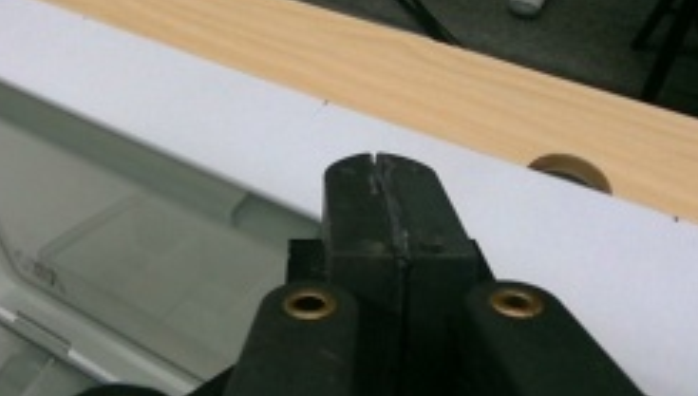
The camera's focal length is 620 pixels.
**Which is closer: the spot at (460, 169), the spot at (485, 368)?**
The spot at (485, 368) is the nearer one.

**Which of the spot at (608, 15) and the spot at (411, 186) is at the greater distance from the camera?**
The farther one is the spot at (608, 15).

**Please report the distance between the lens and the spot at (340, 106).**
Maybe 374 mm.

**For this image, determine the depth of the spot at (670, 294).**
Approximately 298 mm.

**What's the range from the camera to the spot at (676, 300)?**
The camera is 296 mm from the spot at (676, 300).

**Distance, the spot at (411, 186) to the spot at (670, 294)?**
Around 250 mm, point to point.

